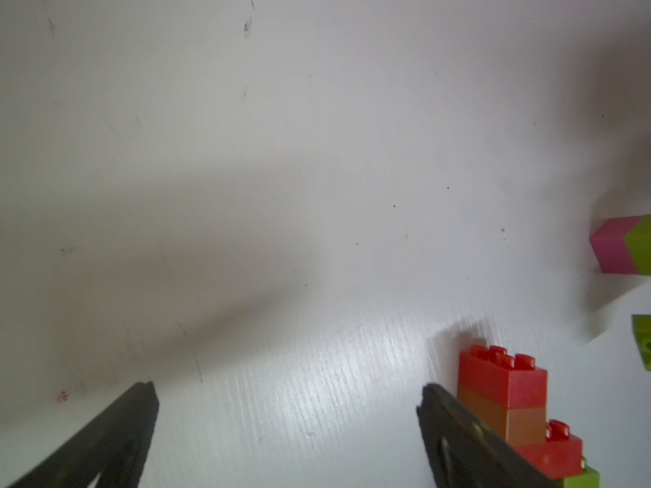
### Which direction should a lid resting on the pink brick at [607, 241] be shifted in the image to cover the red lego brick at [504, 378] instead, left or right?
Left

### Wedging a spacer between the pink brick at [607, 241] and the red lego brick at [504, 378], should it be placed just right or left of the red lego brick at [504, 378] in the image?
Right

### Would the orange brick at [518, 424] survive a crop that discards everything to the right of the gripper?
No

